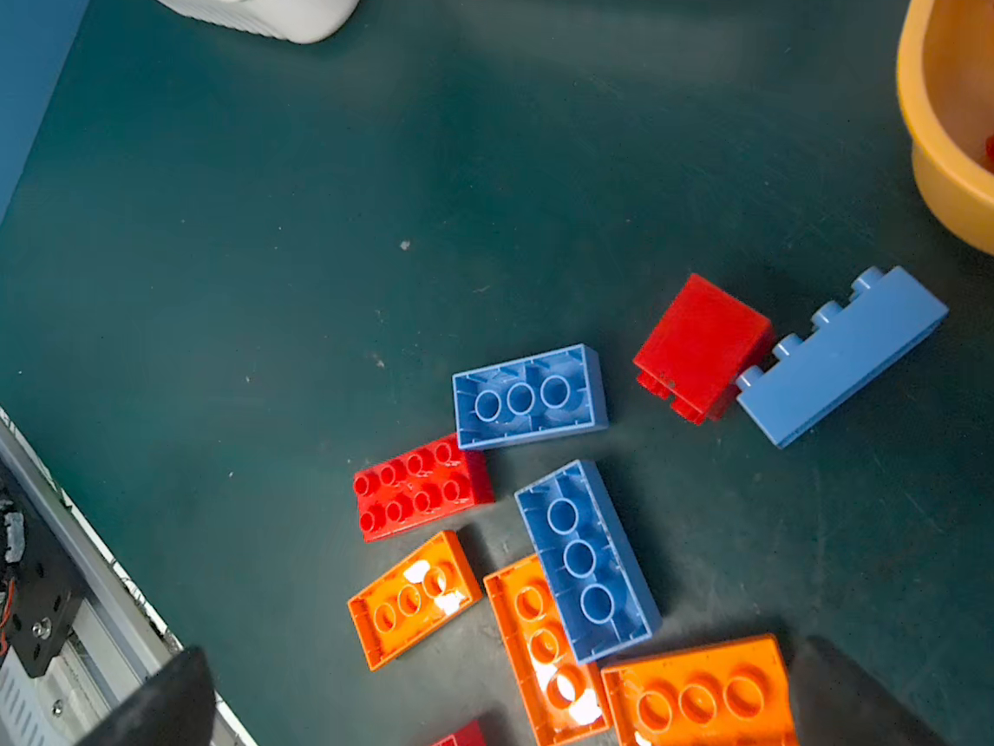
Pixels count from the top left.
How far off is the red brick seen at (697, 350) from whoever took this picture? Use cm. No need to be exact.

22cm

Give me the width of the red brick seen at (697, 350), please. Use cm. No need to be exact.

3cm

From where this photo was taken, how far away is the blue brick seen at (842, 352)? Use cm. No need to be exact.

19cm

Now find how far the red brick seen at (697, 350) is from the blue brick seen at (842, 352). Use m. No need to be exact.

0.05m

